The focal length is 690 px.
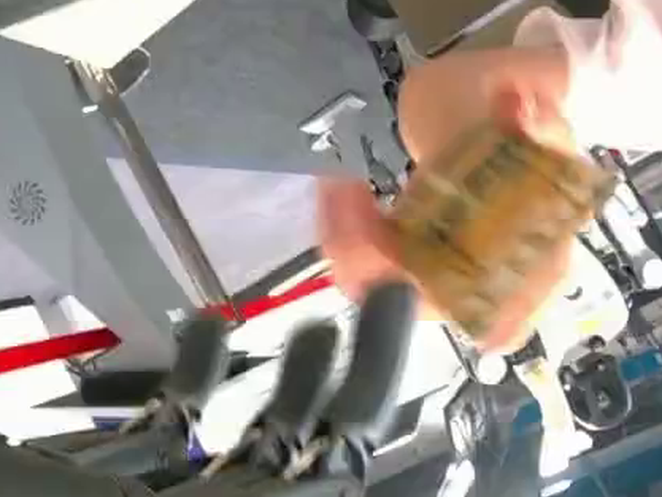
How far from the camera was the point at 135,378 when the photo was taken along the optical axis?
1324 millimetres

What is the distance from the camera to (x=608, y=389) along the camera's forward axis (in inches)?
76.74

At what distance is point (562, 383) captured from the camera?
196.8 cm

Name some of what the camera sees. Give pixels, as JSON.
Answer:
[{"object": "yellow-brown patterned card", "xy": [489, 219]}]

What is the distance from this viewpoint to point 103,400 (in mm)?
1340

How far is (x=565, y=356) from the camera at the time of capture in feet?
6.382
